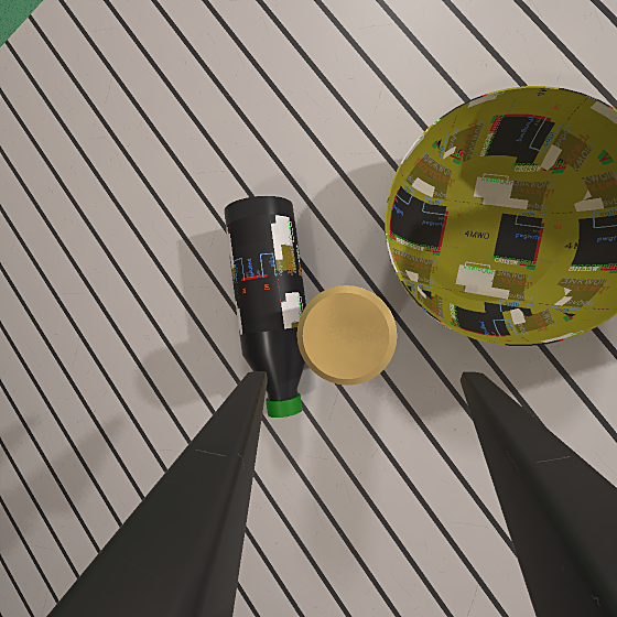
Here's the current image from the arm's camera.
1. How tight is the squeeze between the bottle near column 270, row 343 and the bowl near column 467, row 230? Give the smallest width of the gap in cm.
7
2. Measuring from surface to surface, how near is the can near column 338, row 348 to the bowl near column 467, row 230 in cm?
2
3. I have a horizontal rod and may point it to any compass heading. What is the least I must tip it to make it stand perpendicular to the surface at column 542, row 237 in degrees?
90
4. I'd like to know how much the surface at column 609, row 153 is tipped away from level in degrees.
74
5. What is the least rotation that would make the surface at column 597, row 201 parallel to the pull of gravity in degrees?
33
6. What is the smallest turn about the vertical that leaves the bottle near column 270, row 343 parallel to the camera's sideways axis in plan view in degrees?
82
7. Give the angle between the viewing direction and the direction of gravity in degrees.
11
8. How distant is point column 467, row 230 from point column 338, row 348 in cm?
18
